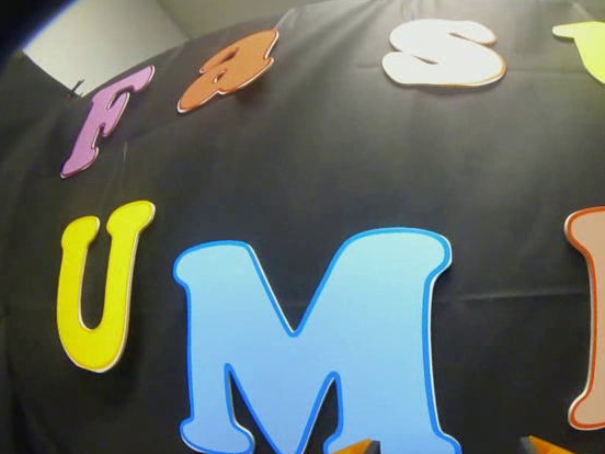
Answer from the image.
the spot at x=417, y=74 observed depth: 43.5 centimeters
the spot at x=281, y=306 camera depth: 36.3 centimeters
the spot at x=417, y=74 → the spot at x=155, y=179 length: 40.2 centimeters
